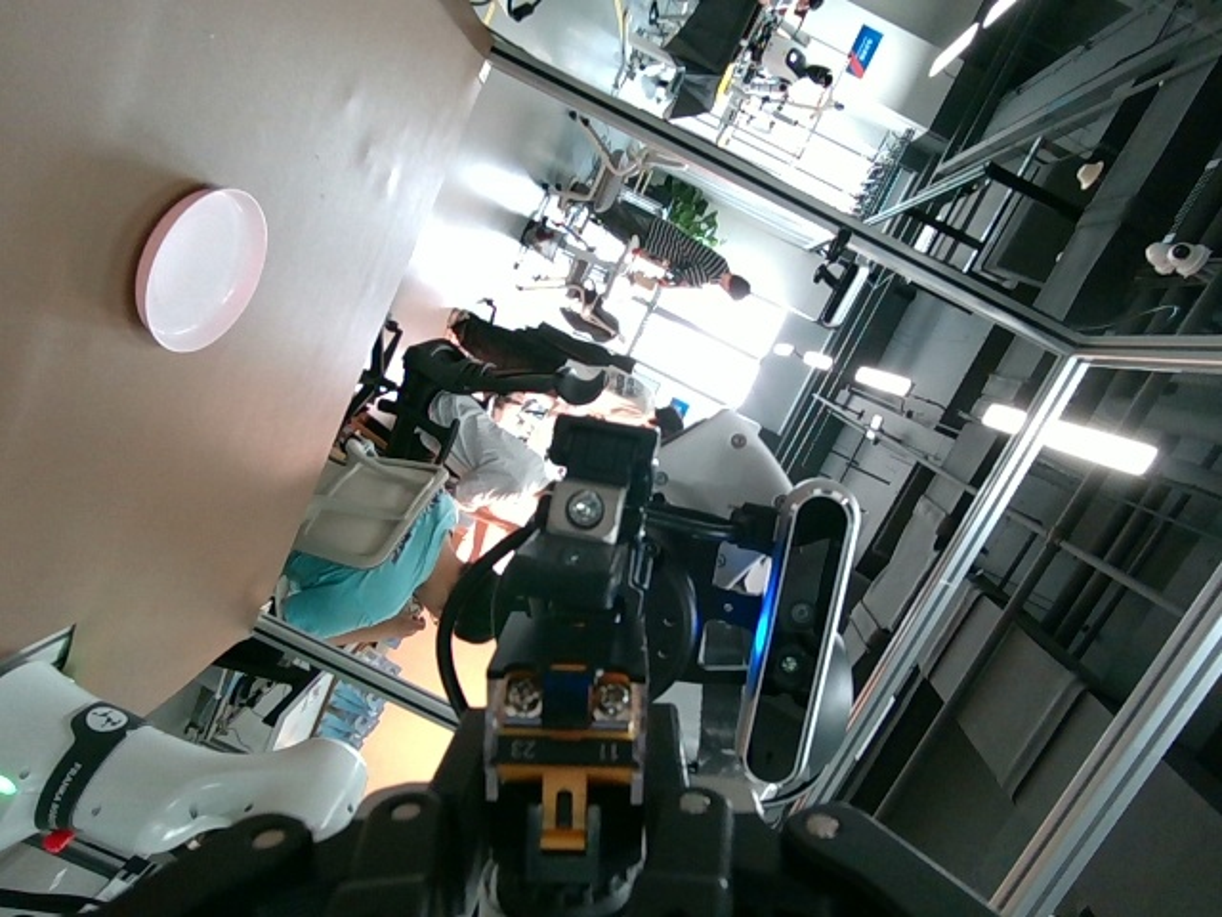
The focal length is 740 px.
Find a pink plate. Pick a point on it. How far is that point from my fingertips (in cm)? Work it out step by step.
Where the fingertips would meet: at (570, 746), depth ≈ 16.4 cm
Pink plate: at (205, 249), depth ≈ 74.0 cm
Forward = object depth - fingertip depth = 74.0 - 16.4 = 57.6 cm
Right of the fingertips ≈ -40.5 cm
Down from the fingertips ≈ -28.1 cm
Total distance = sqrt(forward^2 + right^2 + down^2) = sqrt(57.6^2 + (-40.5)^2 + (-28.1)^2) = 75.8 cm
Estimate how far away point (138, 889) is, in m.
0.099
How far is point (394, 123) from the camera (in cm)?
102.6
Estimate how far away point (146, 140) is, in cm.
62.3
